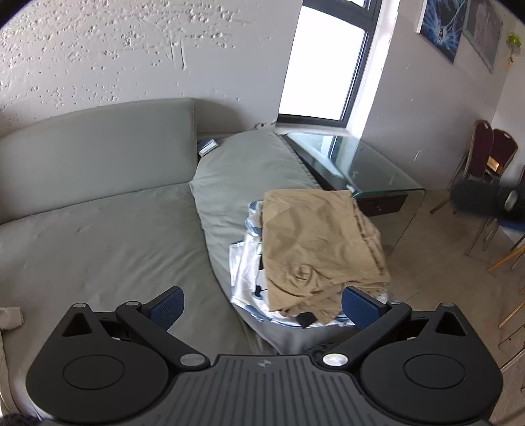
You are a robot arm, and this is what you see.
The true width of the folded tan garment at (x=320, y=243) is 20 cm.
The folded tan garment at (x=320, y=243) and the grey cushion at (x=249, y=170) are 33 cm apart.
